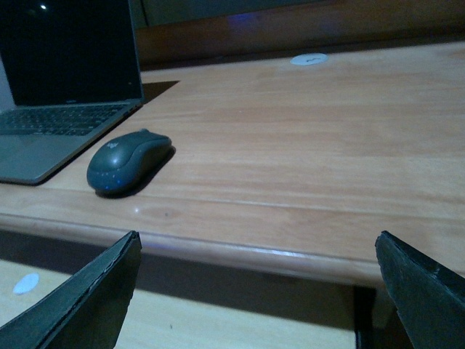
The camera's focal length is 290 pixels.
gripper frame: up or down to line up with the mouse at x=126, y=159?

Down

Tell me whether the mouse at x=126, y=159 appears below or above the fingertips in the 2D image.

Above

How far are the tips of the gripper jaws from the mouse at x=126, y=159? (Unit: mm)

Approximately 198 millimeters

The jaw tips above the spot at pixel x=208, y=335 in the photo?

Yes

